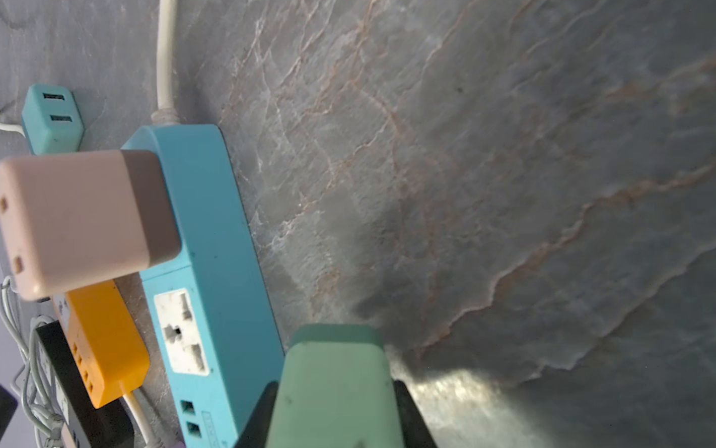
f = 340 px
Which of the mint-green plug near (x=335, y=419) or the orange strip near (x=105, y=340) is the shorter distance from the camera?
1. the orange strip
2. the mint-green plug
2
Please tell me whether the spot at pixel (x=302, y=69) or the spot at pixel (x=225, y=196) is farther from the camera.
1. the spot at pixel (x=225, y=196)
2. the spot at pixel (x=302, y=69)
1
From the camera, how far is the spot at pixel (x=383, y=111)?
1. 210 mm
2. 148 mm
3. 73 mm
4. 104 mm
4
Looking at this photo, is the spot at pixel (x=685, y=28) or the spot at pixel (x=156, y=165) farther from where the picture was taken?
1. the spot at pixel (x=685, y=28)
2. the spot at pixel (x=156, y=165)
2
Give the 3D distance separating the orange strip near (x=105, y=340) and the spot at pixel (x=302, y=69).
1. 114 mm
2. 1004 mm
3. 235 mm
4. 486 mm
3
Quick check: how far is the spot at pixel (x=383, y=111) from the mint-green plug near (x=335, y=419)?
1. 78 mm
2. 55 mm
1
